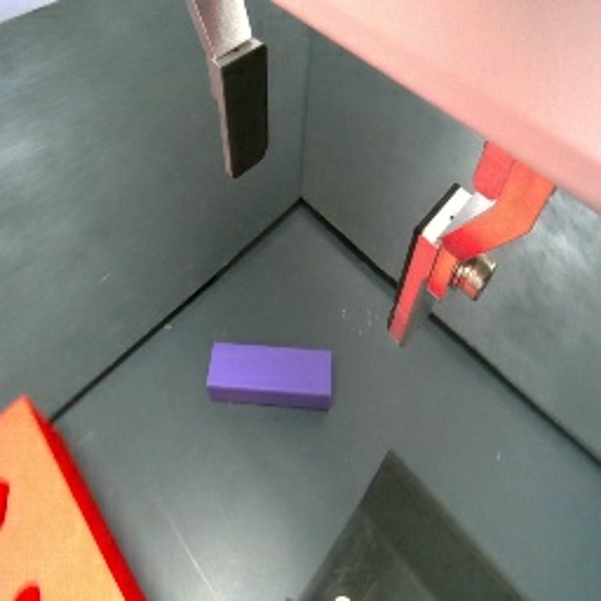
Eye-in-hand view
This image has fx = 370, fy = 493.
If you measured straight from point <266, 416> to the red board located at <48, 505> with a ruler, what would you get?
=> 152 mm
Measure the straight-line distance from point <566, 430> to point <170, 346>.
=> 335 mm
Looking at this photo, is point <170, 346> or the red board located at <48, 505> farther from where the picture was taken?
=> point <170, 346>
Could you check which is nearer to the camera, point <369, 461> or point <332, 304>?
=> point <369, 461>
